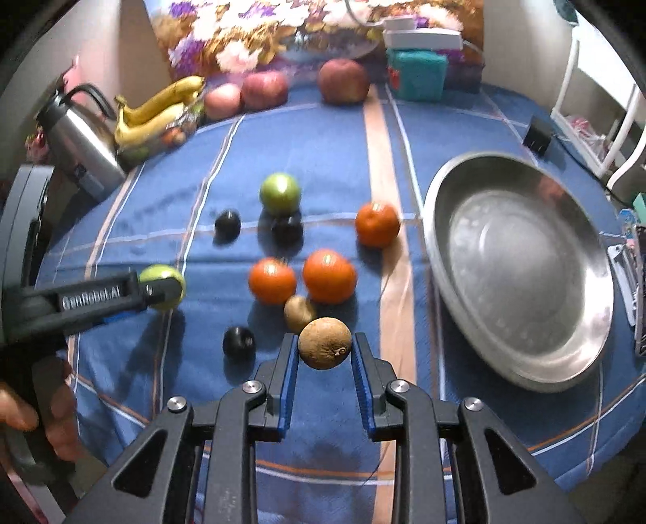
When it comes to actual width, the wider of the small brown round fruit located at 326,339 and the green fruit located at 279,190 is the green fruit.
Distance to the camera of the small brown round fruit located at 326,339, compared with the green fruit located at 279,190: closer.
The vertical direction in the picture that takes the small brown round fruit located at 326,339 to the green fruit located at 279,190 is up.
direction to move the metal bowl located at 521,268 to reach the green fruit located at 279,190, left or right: left
